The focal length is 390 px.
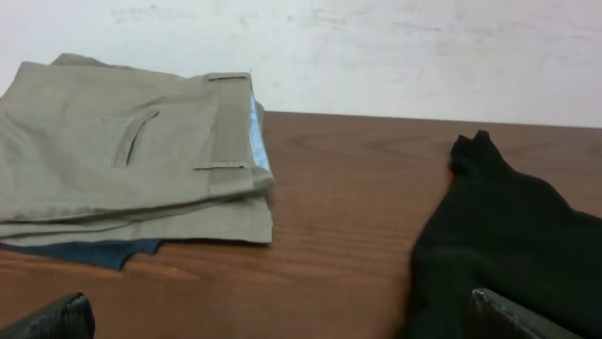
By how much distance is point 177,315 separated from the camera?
0.916ft

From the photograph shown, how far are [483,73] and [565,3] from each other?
13.5 cm

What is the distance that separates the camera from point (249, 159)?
0.369m

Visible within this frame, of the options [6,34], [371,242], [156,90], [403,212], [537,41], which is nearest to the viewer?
[371,242]

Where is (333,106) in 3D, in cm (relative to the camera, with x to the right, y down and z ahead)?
(5.0, -9.9, 61.9)

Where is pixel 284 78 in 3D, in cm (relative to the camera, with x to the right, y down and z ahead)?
(-2.6, -13.6, 59.0)

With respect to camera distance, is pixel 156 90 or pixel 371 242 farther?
pixel 156 90

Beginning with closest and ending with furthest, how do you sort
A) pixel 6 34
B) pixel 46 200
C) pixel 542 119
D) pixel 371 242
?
pixel 46 200 → pixel 371 242 → pixel 6 34 → pixel 542 119

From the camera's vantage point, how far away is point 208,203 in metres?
0.340

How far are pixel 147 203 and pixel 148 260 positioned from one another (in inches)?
1.91

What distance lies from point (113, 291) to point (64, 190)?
3.80 inches

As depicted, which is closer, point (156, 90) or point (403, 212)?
point (403, 212)

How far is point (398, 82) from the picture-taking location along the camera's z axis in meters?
0.608

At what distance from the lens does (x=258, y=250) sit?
0.347 meters

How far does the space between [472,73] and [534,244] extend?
0.313 m

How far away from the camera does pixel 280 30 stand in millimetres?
556

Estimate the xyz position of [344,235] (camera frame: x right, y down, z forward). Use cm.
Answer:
(4.1, 6.3, 37.7)

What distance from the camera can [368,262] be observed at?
34.8 cm

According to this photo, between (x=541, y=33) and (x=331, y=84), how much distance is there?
0.312m

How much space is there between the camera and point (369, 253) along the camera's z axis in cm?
35.9

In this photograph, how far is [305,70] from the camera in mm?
586

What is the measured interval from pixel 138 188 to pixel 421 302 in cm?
24.6

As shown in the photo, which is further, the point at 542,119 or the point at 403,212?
the point at 542,119
